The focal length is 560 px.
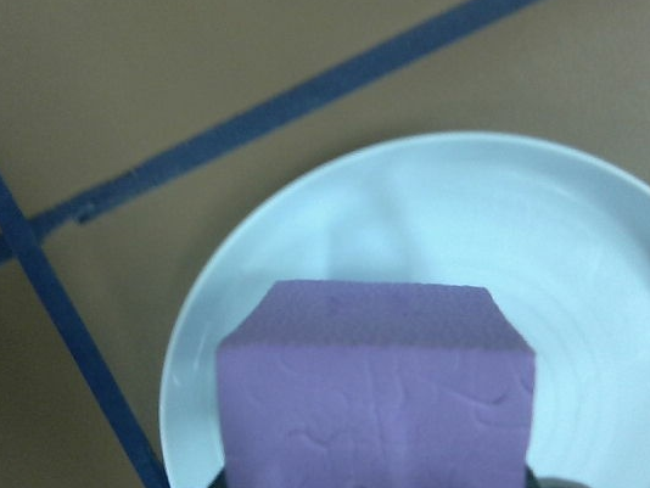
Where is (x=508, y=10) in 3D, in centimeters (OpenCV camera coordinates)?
(5.8, -7.4, 17.7)

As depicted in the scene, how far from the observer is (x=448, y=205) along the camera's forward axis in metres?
0.183

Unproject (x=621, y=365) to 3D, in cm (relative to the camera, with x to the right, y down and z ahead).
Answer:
(10.0, 4.1, 19.0)

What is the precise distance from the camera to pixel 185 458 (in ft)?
0.658

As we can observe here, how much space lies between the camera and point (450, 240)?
0.186 meters

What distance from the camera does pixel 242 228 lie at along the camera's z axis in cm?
18.4

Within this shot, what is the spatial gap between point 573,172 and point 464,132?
37 millimetres

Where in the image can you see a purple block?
(379, 405)

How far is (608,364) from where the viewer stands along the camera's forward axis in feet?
0.624

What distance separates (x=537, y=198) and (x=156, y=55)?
5.19 inches

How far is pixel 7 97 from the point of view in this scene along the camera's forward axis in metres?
0.188

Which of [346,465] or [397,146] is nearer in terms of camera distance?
[346,465]

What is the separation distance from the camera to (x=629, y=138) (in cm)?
18.0

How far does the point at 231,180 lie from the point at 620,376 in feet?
0.483

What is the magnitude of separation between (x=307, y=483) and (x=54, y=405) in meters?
0.130

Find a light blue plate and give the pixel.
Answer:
(616, 320)

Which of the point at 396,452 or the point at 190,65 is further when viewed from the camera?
the point at 190,65

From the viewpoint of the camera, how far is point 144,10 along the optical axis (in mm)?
181

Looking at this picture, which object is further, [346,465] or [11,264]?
[11,264]
